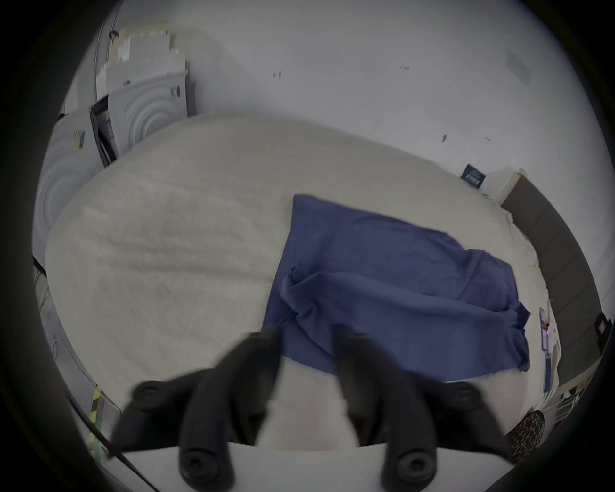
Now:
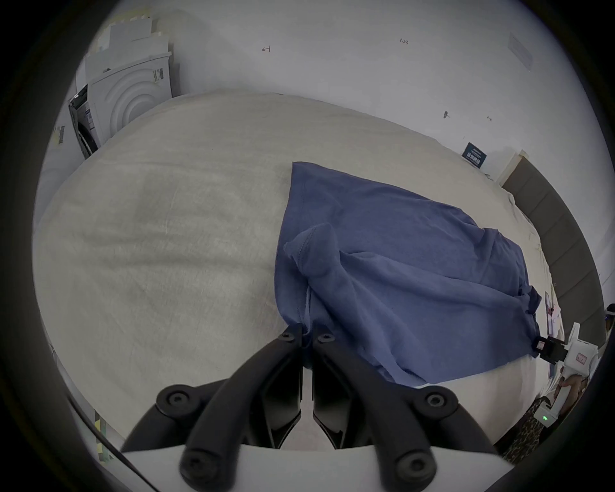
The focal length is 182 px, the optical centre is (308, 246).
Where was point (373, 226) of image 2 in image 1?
[358, 249]
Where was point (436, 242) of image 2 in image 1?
[416, 263]
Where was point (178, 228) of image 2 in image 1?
[199, 244]
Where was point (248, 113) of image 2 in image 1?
[259, 141]
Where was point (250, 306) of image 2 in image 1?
[255, 307]
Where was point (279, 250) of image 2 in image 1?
[280, 267]
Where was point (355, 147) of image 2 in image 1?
[352, 177]
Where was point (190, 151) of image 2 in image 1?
[208, 176]
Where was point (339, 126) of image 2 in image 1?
[339, 155]
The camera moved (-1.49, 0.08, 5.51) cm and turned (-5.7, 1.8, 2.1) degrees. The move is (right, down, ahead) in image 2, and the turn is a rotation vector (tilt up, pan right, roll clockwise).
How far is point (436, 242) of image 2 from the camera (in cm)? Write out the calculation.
In image 1: (416, 263)
Lens distortion: too large to triangulate
Depth ≈ 23.4 cm
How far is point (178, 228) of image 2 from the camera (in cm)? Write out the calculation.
In image 1: (199, 244)
Lens distortion: too large to triangulate
Depth ≈ 18.3 cm
